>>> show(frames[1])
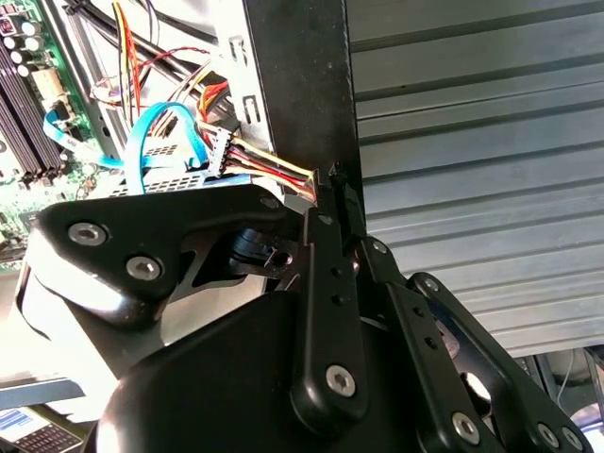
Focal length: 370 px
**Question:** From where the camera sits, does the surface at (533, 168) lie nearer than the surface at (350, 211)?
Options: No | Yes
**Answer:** No

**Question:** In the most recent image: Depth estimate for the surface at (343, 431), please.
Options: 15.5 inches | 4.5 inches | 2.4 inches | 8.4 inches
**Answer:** 2.4 inches

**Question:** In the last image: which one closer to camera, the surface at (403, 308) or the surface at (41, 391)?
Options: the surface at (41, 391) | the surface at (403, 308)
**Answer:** the surface at (403, 308)

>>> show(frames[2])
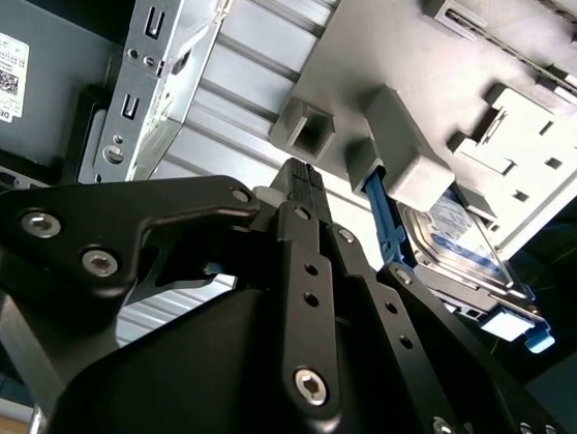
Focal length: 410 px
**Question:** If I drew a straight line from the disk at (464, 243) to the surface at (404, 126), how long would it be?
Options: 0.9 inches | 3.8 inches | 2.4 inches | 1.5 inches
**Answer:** 3.8 inches

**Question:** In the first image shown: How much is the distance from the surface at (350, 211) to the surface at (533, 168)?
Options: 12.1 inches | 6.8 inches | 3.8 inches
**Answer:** 12.1 inches

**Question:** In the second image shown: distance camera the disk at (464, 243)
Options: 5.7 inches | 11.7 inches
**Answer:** 11.7 inches

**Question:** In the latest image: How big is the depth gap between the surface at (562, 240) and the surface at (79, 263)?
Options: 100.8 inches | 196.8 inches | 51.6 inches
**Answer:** 51.6 inches

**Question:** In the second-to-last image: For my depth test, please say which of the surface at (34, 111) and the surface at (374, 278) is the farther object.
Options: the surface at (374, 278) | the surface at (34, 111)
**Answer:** the surface at (34, 111)

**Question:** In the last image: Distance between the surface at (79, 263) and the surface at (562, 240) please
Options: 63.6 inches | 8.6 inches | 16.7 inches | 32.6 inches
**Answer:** 63.6 inches

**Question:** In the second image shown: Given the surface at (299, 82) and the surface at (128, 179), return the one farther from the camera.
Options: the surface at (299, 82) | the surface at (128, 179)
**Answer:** the surface at (299, 82)

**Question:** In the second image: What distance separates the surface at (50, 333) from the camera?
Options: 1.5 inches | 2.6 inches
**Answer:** 2.6 inches

